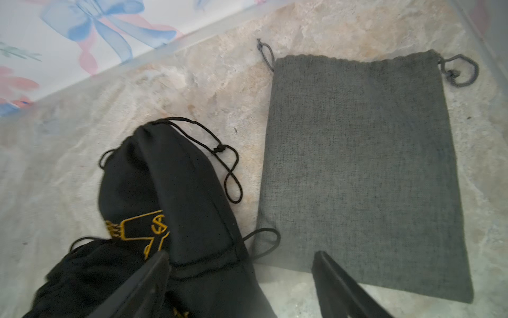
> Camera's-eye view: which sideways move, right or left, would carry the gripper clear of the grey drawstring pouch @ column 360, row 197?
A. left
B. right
A.
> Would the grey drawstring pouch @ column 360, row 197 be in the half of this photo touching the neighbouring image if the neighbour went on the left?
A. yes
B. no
B.
